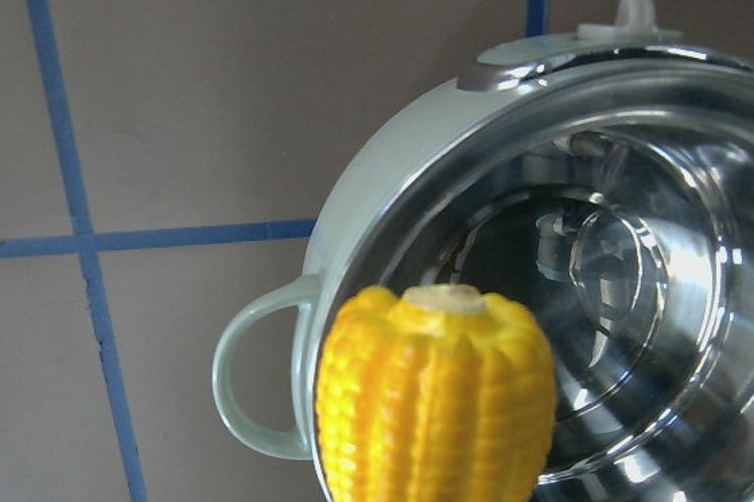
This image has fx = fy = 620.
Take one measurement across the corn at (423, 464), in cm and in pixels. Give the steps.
True size ≈ 4.7 cm
Edge pixels: (322, 464), (544, 464)
Size in the image = 544 - 322 = 222 px
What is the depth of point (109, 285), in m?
0.340
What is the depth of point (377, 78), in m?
0.312
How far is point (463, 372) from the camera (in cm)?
11.5
